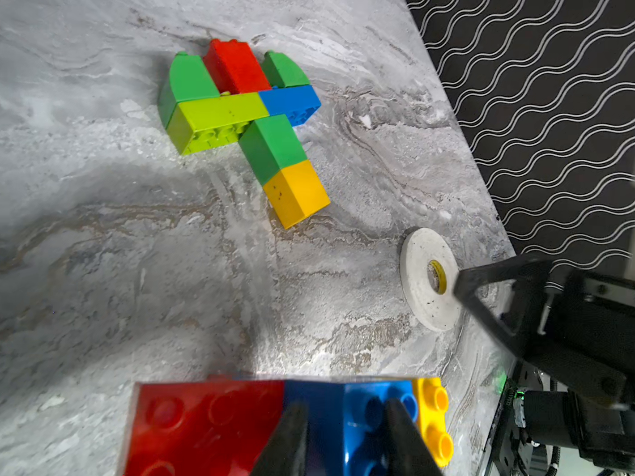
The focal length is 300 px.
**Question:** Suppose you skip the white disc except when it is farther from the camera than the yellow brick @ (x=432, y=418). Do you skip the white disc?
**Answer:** No

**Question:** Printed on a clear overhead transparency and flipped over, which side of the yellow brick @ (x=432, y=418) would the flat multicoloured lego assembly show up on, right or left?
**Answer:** Right

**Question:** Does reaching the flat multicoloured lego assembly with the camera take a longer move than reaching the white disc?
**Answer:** No

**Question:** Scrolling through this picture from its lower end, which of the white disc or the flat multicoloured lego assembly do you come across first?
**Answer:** The white disc

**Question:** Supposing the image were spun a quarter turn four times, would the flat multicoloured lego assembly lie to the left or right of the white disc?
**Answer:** Left

